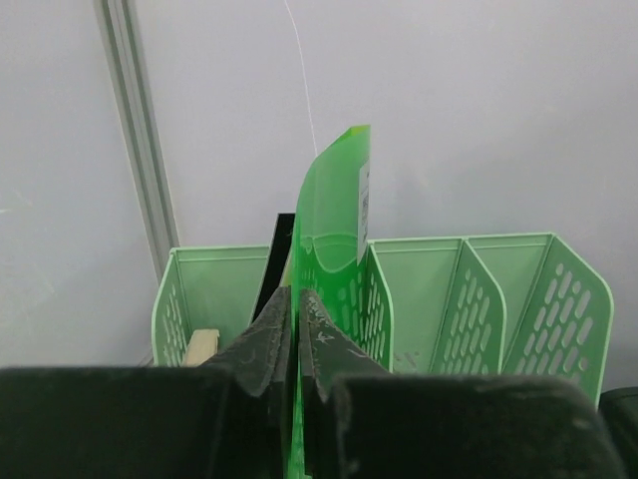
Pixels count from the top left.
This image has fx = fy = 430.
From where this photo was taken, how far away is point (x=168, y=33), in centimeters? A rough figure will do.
About 47 cm
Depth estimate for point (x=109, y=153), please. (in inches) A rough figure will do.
About 20 in
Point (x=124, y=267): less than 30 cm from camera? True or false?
False
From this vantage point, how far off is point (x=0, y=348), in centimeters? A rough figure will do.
About 42 cm
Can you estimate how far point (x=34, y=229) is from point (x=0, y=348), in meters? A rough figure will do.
About 0.13 m
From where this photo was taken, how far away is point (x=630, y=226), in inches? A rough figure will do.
About 16 in
